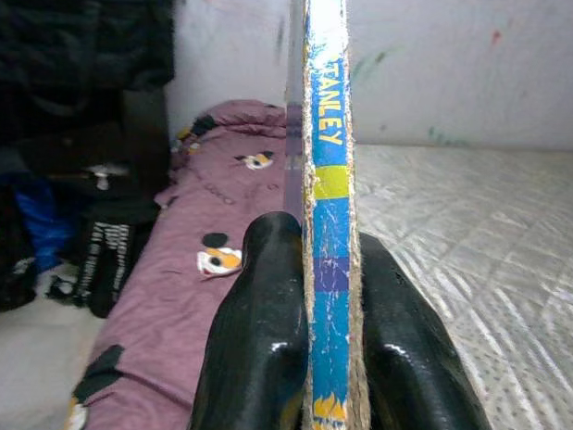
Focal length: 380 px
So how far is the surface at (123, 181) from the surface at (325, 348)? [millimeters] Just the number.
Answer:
1155
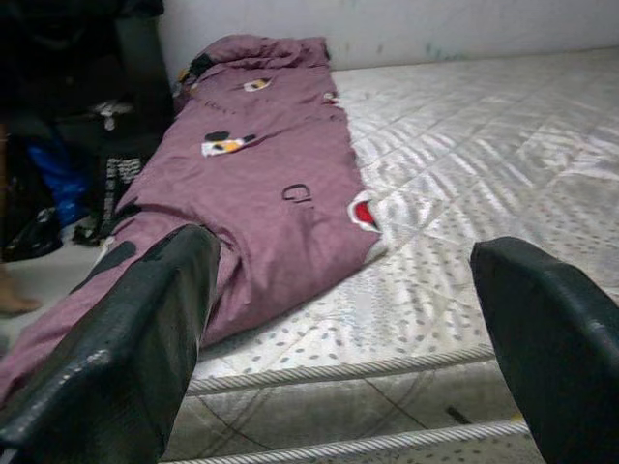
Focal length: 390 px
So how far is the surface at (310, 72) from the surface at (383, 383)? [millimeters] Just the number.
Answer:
1181
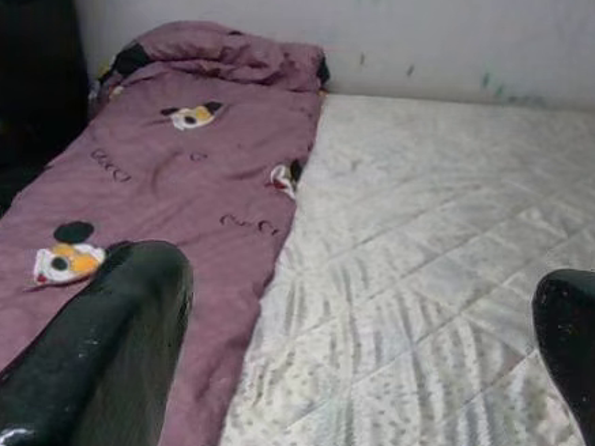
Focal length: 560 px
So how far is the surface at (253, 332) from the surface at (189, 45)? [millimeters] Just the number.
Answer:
850
